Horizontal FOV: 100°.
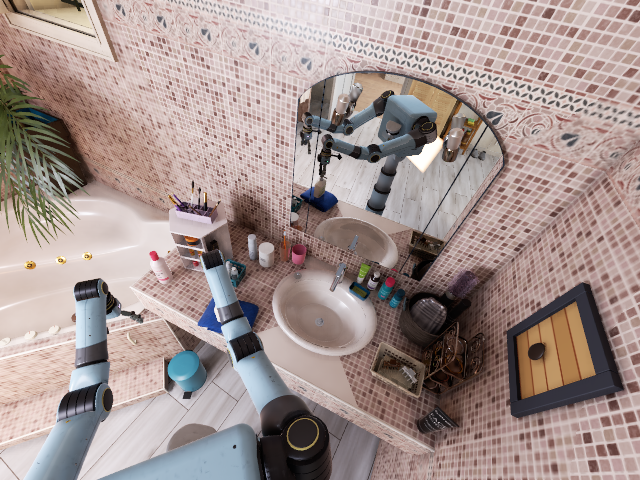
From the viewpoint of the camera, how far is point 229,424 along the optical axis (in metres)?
1.636

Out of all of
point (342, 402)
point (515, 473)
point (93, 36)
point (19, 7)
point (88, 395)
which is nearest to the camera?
point (515, 473)

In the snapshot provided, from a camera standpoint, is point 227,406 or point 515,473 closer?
point 515,473

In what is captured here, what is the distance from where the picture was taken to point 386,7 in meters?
0.710

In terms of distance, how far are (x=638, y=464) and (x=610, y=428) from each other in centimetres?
6.2

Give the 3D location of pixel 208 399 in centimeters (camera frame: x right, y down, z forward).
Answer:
(-71.0, 101.5, 170.7)

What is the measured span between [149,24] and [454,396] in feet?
6.033

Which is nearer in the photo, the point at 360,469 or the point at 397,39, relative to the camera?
the point at 397,39

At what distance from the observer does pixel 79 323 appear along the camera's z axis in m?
0.758

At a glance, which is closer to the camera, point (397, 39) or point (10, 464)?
point (397, 39)

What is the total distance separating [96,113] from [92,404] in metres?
1.573

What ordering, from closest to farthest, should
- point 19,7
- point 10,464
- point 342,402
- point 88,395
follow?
point 88,395 → point 342,402 → point 19,7 → point 10,464

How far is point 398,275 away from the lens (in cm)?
135.5

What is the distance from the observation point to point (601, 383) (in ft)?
1.640

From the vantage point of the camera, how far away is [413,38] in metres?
0.728

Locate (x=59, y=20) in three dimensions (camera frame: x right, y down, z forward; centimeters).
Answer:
(-121.1, -102.1, 124.7)

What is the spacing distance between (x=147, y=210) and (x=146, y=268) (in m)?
0.443

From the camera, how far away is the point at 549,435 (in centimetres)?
58.0

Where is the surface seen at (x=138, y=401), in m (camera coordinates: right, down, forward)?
(-1.107, 0.985, 1.635)

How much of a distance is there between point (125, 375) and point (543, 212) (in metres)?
2.274

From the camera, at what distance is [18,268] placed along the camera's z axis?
1.721 metres

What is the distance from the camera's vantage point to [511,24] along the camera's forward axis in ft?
2.089

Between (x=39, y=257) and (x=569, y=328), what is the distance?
2.685 m
